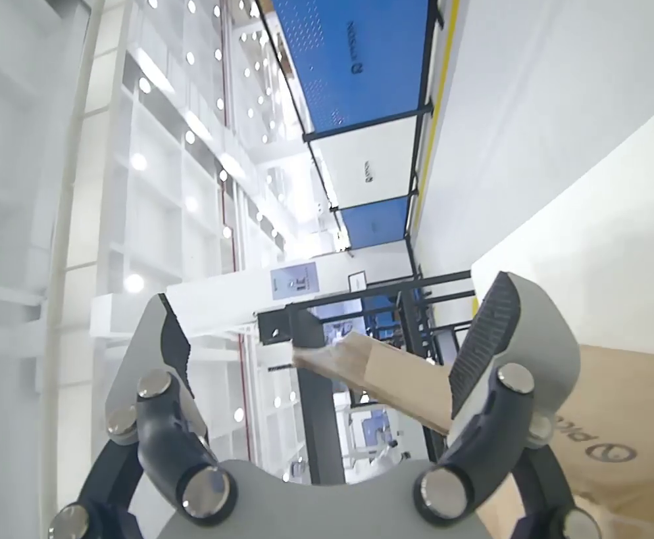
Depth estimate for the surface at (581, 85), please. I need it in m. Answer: 1.0
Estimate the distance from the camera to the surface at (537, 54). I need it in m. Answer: 1.2
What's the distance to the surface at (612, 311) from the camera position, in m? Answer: 0.3
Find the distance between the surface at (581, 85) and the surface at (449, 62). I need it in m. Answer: 1.4
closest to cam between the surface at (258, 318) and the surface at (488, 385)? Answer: surface at (488, 385)
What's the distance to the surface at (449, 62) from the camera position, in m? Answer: 2.1
